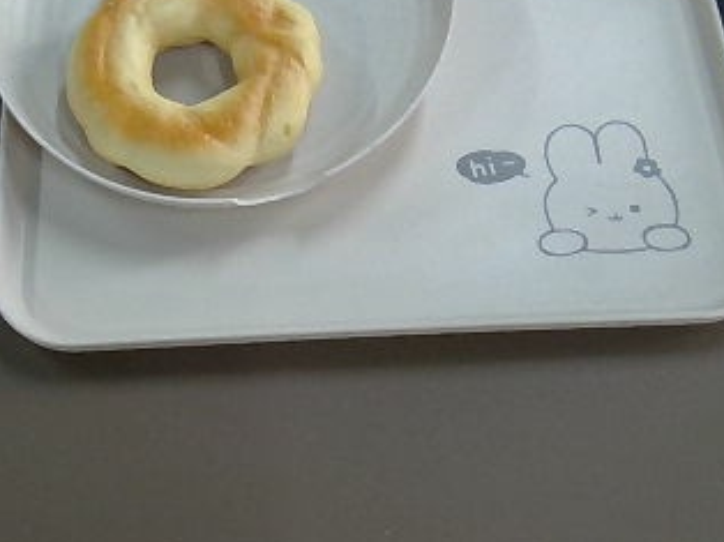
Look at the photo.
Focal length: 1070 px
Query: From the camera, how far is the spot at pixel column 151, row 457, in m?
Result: Roughly 0.385 meters from the viewpoint.
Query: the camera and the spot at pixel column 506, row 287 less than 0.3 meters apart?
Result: No.
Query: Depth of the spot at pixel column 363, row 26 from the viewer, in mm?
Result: It's 474 millimeters away.
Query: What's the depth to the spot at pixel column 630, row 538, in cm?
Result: Its depth is about 38.2 centimeters.
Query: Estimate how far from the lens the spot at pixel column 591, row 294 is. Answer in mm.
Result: Close to 426 millimeters.
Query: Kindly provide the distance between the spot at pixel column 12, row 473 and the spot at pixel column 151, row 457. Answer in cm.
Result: roughly 5.1 centimeters
